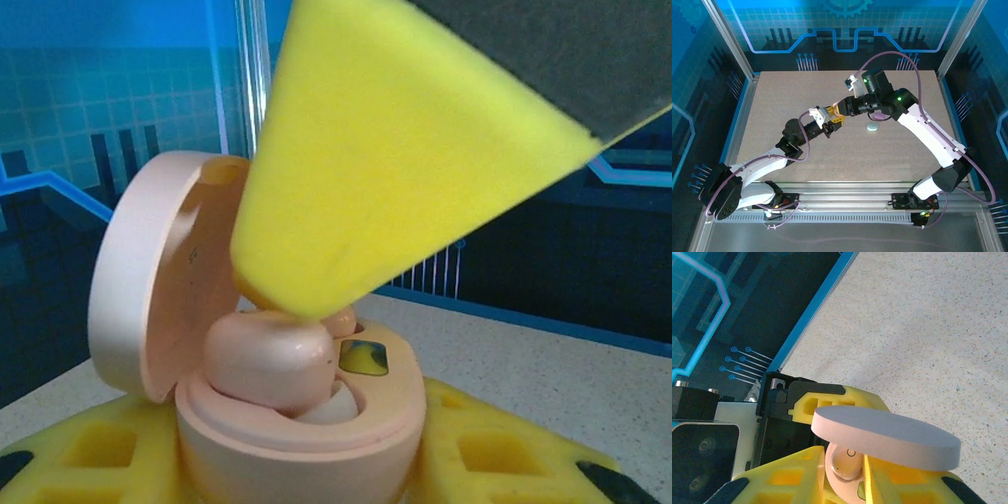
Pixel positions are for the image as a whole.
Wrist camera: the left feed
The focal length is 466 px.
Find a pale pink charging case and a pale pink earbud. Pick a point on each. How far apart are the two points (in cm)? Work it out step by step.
Pale pink charging case: pixel (296, 448), depth: about 6.3 cm
Pale pink earbud: pixel (266, 359), depth: about 6.7 cm
Difference across the image: about 1.2 cm
Depth difference = 6.7 - 6.3 = 0.4 cm
Distance = sqrt(difference across the image^2 + depth difference^2) = sqrt(1.2^2 + 0.4^2) = 1.3 cm
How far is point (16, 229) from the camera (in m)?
0.540
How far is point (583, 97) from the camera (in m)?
0.041
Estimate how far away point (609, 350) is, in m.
0.575
